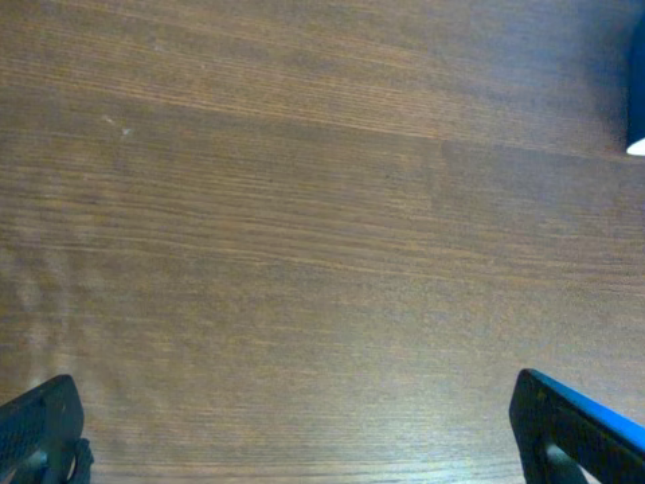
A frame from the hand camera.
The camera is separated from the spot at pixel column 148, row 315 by 29.4 centimetres.
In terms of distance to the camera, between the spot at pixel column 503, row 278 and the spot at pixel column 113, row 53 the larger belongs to the spot at pixel column 503, row 278.
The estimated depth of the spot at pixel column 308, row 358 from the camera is 31.3 centimetres.
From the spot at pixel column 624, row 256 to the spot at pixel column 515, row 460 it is 18.3 centimetres.
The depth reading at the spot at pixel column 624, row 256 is 35.9 centimetres.
